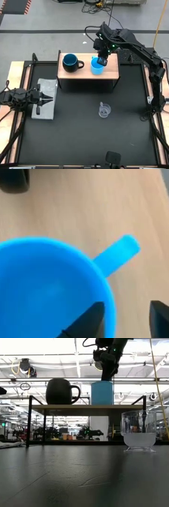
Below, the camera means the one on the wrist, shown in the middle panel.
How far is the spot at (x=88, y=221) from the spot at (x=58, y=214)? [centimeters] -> roughly 2.8 cm
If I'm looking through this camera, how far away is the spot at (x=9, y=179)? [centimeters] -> roughly 15.2 cm
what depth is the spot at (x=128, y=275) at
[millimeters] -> roughly 225 mm
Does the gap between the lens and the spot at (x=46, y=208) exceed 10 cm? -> yes
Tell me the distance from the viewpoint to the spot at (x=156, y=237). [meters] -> roughly 0.229 m
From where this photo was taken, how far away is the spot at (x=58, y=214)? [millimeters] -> roughly 229 mm
